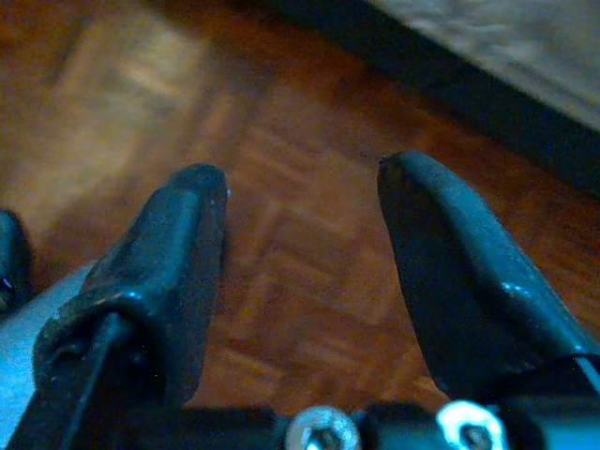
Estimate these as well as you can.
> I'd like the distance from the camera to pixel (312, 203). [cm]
Roughly 67.2 cm
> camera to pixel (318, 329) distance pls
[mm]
Roughly 712 mm
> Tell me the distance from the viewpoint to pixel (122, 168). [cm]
Roughly 64.3 cm
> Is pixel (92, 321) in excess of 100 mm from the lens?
No
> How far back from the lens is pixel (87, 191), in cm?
Roughly 64.6 cm
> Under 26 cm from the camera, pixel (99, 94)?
No
